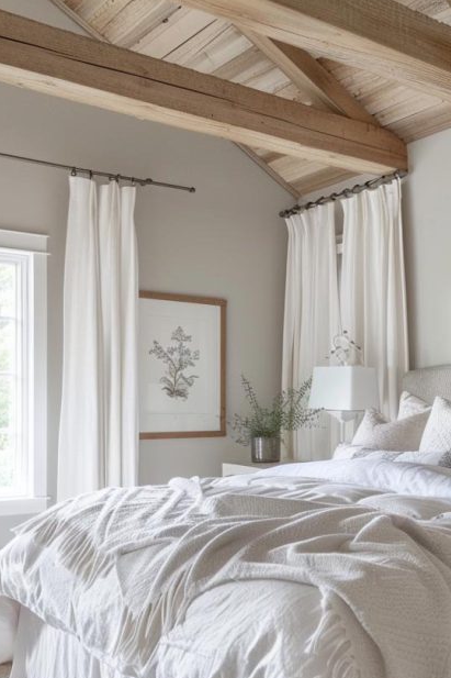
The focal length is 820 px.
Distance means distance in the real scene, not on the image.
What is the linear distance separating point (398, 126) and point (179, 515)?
3076 mm

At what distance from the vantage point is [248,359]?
550 cm

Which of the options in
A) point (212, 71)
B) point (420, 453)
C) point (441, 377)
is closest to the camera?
point (420, 453)

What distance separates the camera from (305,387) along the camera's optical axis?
5.23m

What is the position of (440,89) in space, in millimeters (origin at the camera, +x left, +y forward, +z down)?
(-877, 3358, -1011)

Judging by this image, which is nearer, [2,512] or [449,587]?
[449,587]

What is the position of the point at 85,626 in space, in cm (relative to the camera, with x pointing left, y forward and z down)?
(38, 222, 78)

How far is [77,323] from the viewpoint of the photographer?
15.6 feet

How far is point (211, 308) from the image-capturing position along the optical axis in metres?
5.34

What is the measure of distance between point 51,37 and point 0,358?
1837 mm

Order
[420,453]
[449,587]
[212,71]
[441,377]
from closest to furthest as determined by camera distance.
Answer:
1. [449,587]
2. [420,453]
3. [441,377]
4. [212,71]

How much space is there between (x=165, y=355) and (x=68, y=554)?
2.73 meters

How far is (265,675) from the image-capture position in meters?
1.56

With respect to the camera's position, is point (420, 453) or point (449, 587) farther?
point (420, 453)

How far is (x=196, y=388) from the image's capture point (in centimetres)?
526

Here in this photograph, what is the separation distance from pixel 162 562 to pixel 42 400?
2.81 metres

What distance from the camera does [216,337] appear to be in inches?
211

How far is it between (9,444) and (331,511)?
3.01 m

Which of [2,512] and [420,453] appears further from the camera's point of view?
[2,512]

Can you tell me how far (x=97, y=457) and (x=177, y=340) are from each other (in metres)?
0.96

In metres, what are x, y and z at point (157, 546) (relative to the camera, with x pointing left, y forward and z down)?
(0.18, 2.16, 0.55)

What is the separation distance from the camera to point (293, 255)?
5518mm

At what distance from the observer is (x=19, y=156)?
15.6 ft
